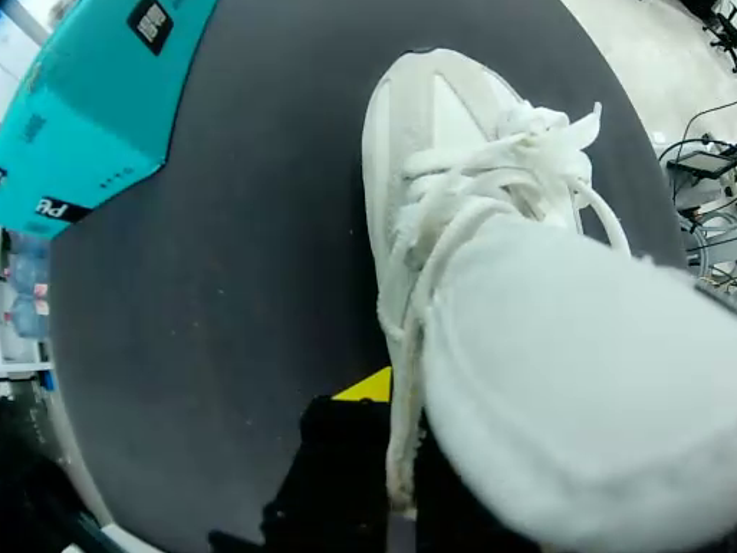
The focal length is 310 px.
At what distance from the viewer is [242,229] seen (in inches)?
7.36

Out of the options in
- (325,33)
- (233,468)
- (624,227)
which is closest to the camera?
(624,227)

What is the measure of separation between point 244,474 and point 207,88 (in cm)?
31.9

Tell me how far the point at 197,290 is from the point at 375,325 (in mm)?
127

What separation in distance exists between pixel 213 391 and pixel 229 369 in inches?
0.94

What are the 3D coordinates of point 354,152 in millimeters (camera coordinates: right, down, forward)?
(-10, -78, 181)

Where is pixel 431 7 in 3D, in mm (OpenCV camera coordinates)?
(50, -242, 188)

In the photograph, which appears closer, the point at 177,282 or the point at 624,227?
the point at 624,227

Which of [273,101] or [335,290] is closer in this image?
[335,290]

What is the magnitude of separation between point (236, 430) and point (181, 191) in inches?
7.09

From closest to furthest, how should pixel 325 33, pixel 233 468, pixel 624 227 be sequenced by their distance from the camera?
pixel 624 227 → pixel 233 468 → pixel 325 33

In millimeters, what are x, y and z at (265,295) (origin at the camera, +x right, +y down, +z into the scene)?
(-64, 12, 181)

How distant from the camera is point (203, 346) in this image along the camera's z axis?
184mm

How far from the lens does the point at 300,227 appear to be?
0.18 m

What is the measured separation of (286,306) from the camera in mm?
178

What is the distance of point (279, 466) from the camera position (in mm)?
170

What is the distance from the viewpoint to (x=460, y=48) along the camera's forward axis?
0.18 metres

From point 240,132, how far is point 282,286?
12.3 centimetres

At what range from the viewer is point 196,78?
0.21m

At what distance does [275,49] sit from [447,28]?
151 millimetres

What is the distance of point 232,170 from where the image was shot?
193 millimetres

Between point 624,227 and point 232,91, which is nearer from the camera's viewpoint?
point 624,227

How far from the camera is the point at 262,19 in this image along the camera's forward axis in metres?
0.21
